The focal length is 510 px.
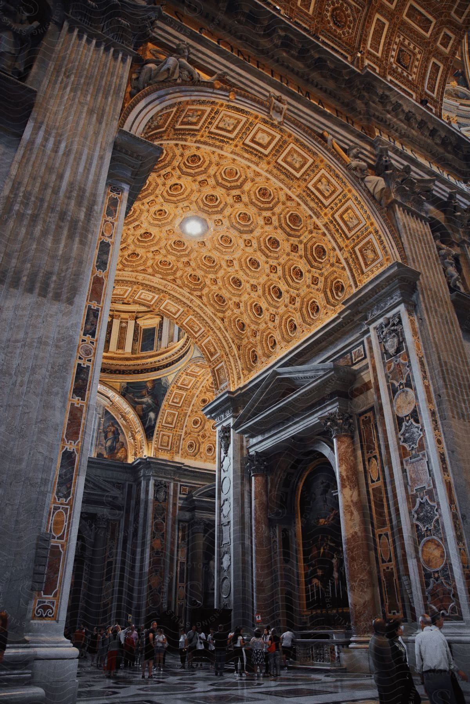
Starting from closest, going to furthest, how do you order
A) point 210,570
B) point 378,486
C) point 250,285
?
point 378,486 < point 250,285 < point 210,570

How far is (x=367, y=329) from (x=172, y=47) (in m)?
6.24

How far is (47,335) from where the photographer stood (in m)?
5.14

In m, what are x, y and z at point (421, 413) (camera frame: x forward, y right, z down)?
(8.26, 3.02, 1.00)

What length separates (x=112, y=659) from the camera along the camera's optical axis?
8.28m

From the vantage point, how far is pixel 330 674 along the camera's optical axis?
7.84 m

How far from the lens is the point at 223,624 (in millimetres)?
10680

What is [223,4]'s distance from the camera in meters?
9.49

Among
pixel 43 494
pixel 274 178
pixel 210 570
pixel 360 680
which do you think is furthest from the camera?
pixel 210 570

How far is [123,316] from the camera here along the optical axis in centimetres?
1909

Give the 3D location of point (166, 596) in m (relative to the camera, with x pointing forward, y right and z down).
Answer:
(16.22, -2.17, 7.77)

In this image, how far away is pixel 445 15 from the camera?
1223 centimetres

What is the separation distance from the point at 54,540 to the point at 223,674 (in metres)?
5.56

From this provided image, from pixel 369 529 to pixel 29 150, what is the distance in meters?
7.78

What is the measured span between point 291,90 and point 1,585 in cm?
986

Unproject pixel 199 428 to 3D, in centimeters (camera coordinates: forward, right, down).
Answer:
(1939, -136, 292)

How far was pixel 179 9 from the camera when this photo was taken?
9.27 metres

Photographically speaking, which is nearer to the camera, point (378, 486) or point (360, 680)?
point (360, 680)

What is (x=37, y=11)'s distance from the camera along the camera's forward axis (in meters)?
6.99

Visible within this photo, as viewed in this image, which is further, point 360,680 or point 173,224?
point 173,224

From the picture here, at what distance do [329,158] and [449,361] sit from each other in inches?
186

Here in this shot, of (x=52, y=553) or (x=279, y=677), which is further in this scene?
(x=279, y=677)

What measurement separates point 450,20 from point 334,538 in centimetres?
1245
